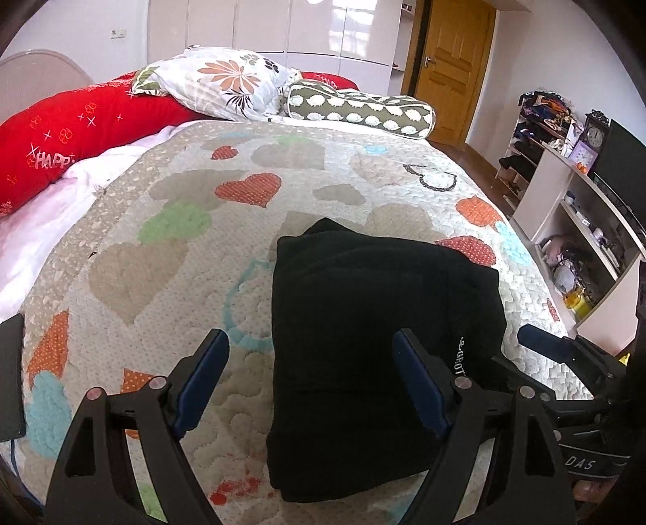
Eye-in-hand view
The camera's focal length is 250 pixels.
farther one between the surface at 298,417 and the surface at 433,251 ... The surface at 433,251.
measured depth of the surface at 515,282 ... 245mm.
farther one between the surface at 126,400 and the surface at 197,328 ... The surface at 197,328.
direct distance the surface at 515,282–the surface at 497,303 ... 141mm.
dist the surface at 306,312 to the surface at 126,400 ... 116mm.
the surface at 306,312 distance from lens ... 156mm.
